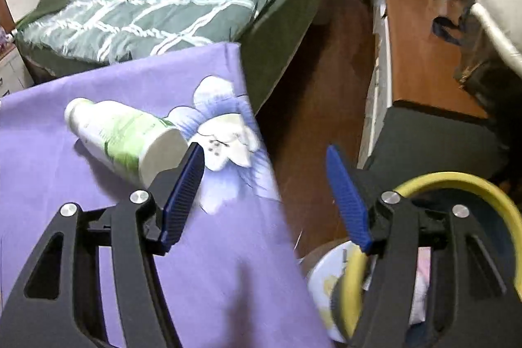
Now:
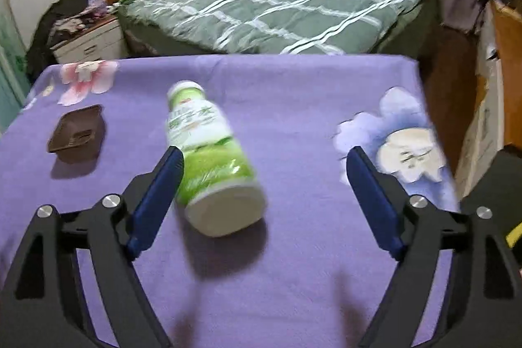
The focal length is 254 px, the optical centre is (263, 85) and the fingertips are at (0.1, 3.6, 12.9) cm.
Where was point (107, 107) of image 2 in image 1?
out of view
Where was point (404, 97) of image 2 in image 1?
[218, 84]
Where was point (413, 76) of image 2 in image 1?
[229, 61]
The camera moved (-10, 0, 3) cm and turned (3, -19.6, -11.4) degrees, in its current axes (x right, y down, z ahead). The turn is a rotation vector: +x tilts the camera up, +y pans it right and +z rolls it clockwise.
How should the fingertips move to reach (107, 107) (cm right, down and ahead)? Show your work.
Match in image 1: out of view, so can't triangulate
Estimated depth ~ 28.8 cm
Right of the camera ~ -20.7 cm
Down from the camera ~ 3.0 cm
From the fingertips = (right, down, depth) - fingertips = (-20.7, 3.0, 28.8) - (0.1, 3.6, 12.9) = (-20.8, -0.6, 15.9) cm
Between the fingers? no
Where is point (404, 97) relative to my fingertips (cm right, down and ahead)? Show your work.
Match in image 1: (218, 84)
Lens distortion: too large to triangulate
Estimated depth ~ 23.0 cm
Right of the camera ~ 14.4 cm
Down from the camera ~ 1.3 cm
From the fingertips = (right, down, depth) - fingertips = (14.4, 1.3, 23.0) - (0.1, 3.6, 12.9) = (14.3, -2.3, 10.1) cm
Between the fingers? no
